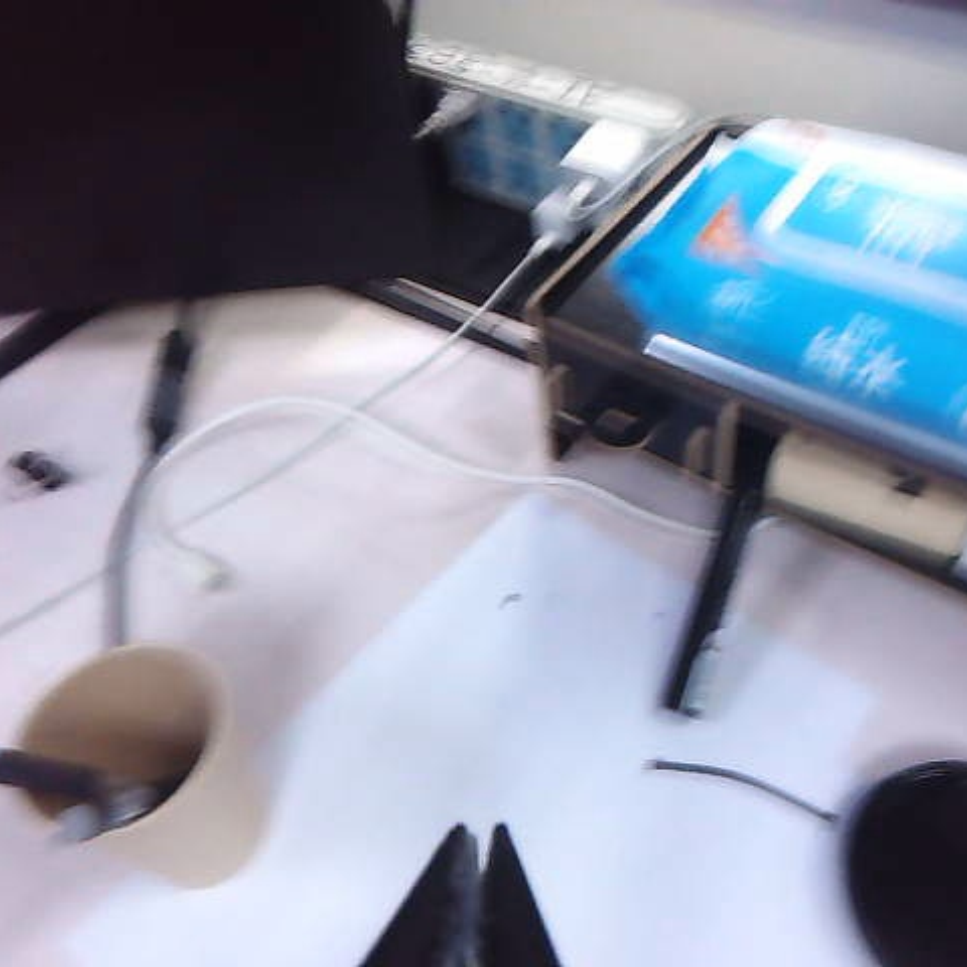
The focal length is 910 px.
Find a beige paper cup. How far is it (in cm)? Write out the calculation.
Location: (146, 710)
Edges: (84, 664), (239, 865)
Span in the image = √((239 − 84)² + (865 − 664)²) = 254 px
Actual span ≈ 10.4 cm
Distance = focal length × actual span ÷ span in the image = 910 × 10.4 ÷ 254 = 37.3 cm
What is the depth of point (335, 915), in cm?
37.6
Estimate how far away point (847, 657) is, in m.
0.440
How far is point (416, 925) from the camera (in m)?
0.080
